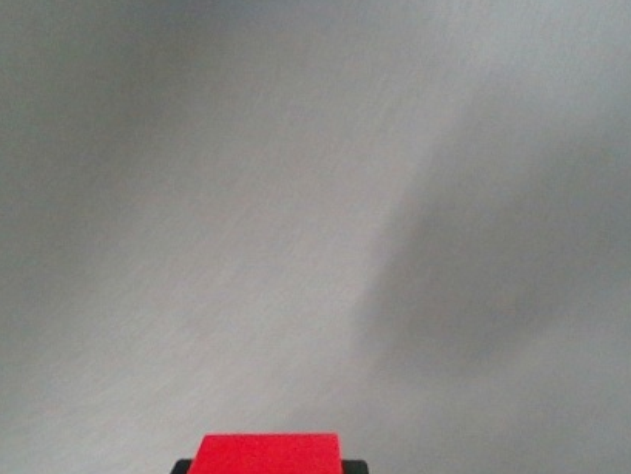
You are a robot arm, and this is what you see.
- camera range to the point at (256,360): 22.8 centimetres
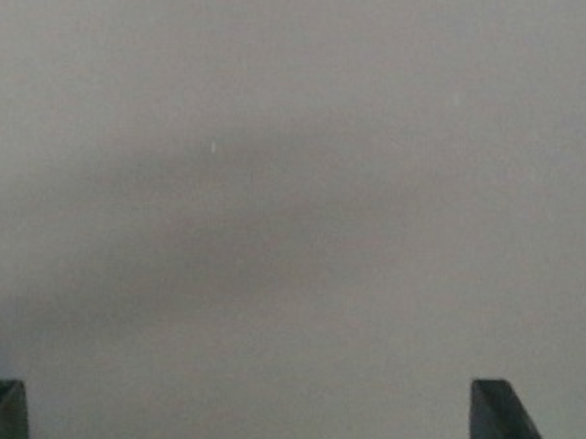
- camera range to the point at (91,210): 61.6 centimetres
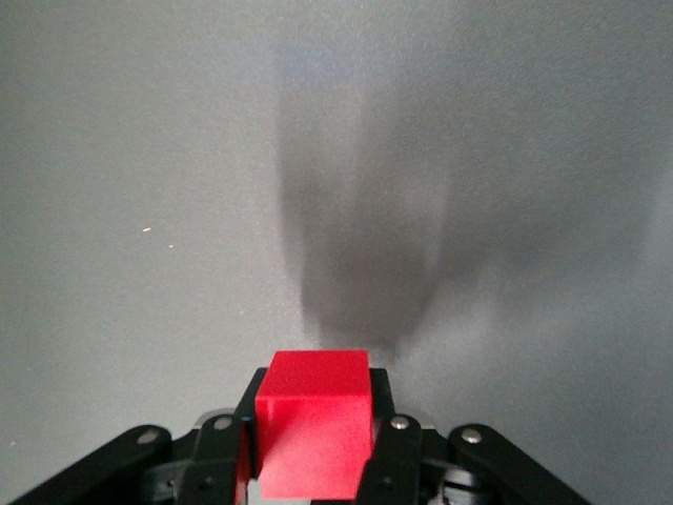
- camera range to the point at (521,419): 17.5 centimetres
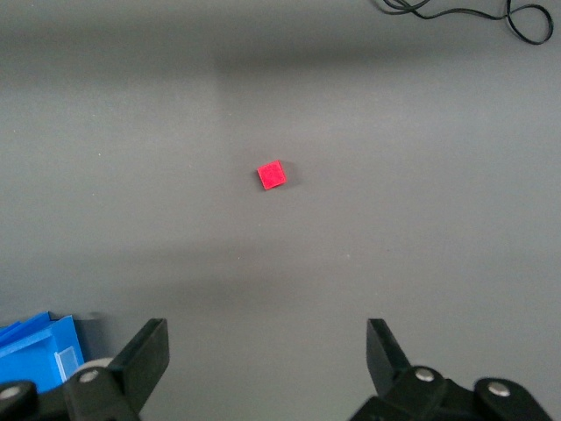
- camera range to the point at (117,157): 56.9 centimetres
